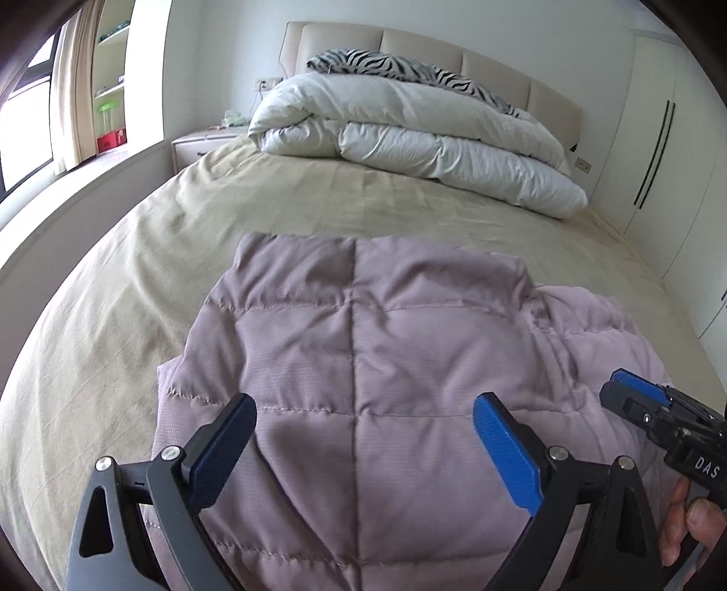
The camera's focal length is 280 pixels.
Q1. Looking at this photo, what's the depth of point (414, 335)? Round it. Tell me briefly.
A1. About 15 cm.

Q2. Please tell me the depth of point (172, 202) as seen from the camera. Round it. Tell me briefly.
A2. That's 38 cm.

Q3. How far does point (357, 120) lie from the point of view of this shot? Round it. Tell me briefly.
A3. About 56 cm.

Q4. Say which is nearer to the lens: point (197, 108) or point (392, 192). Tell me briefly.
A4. Point (392, 192) is nearer the lens.

